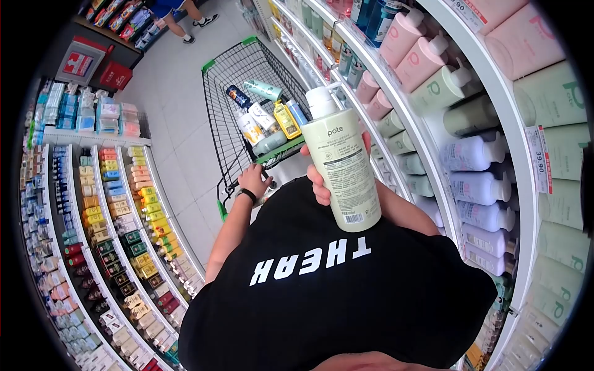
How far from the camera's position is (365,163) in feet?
0.822

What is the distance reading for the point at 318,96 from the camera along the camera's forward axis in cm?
23.5

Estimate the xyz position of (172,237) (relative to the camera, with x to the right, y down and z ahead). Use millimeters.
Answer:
(-1320, 477, 1487)

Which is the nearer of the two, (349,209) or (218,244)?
(349,209)

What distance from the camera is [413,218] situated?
34.8cm

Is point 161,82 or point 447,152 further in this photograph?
point 161,82

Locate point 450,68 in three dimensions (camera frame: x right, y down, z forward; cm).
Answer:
(30.2, -25.4, 24.5)

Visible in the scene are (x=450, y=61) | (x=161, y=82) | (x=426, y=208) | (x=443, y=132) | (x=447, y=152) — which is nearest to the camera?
(x=450, y=61)

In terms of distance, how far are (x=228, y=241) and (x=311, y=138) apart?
1.172 feet

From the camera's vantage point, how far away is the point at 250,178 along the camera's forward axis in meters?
0.613

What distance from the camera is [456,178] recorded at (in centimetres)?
38.5

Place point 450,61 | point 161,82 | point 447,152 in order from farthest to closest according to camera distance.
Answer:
point 161,82, point 447,152, point 450,61

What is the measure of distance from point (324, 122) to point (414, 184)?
1.903ft

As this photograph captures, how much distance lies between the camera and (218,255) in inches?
16.59

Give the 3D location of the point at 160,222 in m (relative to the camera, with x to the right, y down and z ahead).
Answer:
(-1.397, 0.319, 1.411)

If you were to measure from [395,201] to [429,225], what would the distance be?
0.115 metres

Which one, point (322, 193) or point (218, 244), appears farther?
point (218, 244)

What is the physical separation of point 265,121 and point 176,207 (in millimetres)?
1416

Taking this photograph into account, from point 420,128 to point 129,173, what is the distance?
88.62 inches

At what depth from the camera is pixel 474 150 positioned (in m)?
0.282

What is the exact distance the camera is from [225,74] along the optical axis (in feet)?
3.027

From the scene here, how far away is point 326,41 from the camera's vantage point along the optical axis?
0.660 meters

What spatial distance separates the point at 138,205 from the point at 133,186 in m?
0.210
